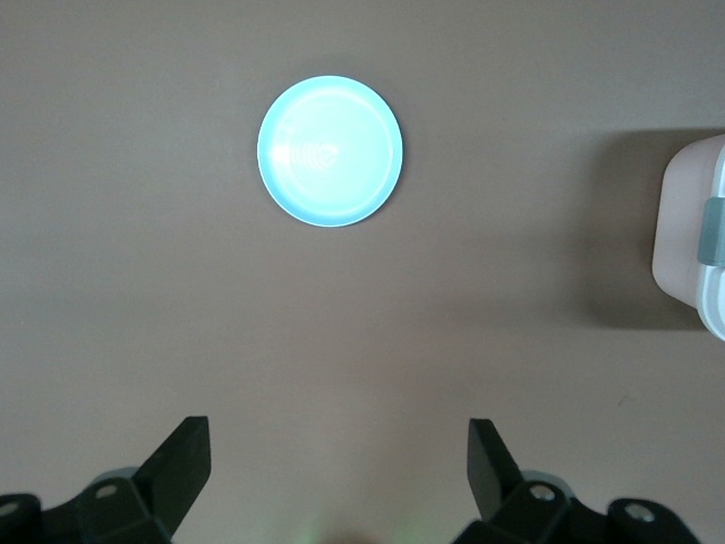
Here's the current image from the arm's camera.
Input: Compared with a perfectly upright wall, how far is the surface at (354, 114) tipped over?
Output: approximately 87 degrees
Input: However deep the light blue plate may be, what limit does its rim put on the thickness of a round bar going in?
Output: approximately 16.9 centimetres
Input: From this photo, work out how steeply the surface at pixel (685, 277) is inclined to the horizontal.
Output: approximately 80 degrees
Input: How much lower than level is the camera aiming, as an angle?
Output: approximately 78 degrees
